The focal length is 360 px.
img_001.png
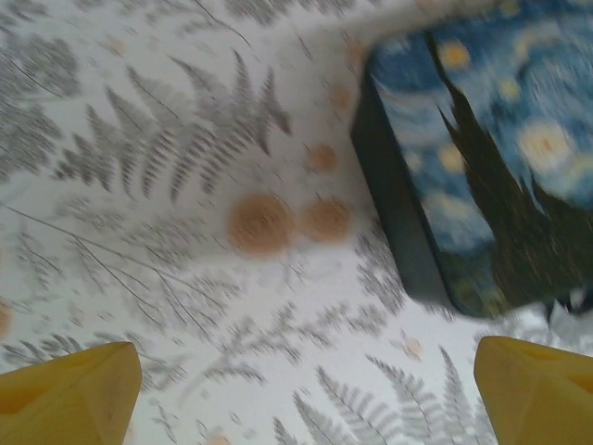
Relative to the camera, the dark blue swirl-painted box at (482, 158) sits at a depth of 0.15 m.
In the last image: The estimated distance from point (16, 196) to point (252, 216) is 0.15 m.
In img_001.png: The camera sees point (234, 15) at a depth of 0.25 m.
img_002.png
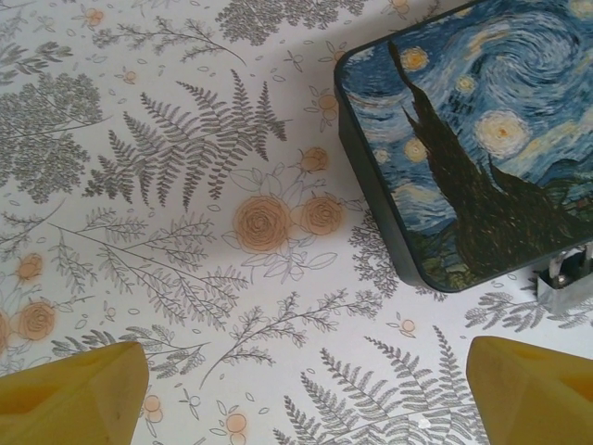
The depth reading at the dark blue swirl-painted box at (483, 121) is 0.17 m.
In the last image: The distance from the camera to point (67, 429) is 0.06 m.
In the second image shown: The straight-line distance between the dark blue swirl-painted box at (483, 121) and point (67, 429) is 0.19 m.
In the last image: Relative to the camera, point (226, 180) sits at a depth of 0.26 m.
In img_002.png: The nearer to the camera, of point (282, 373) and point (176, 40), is point (282, 373).
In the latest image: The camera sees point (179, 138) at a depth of 0.27 m.
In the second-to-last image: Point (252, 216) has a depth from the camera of 0.22 m.
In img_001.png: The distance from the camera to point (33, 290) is 0.22 m.
